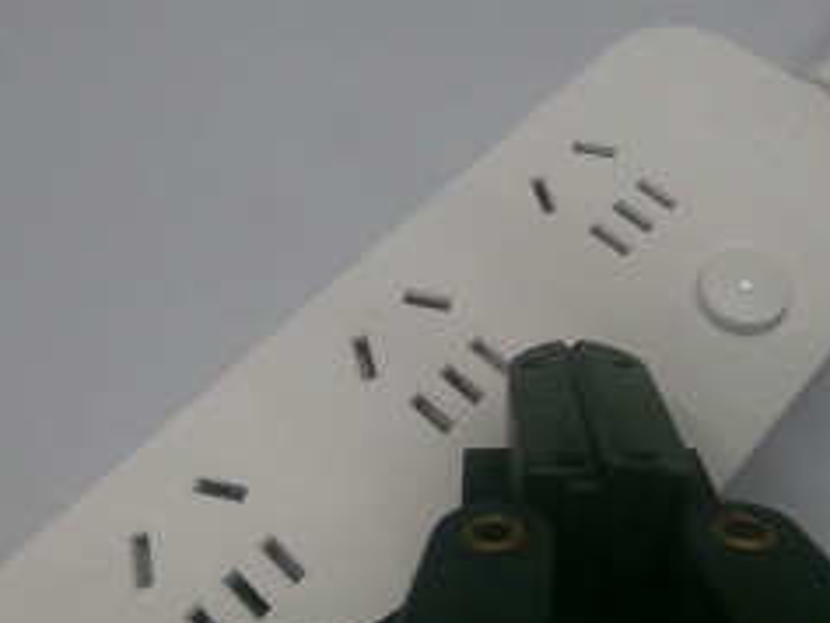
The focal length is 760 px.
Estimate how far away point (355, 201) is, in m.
0.169
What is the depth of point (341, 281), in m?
0.123
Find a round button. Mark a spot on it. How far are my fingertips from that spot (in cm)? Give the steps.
Where the fingertips would meet: pixel (545, 408), depth ≈ 11.2 cm
Round button: pixel (740, 278), depth ≈ 12.2 cm
Forward = object depth - fingertip depth = 12.2 - 11.2 = 1.0 cm
Right of the fingertips ≈ 3.2 cm
Down from the fingertips ≈ -2.0 cm
Distance = √(forward² + right² + down²) = √(1.0² + 3.2² + (-2.0)²) = 3.9 cm
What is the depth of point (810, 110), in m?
0.139
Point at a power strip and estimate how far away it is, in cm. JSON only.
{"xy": [684, 222], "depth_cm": 12.8}
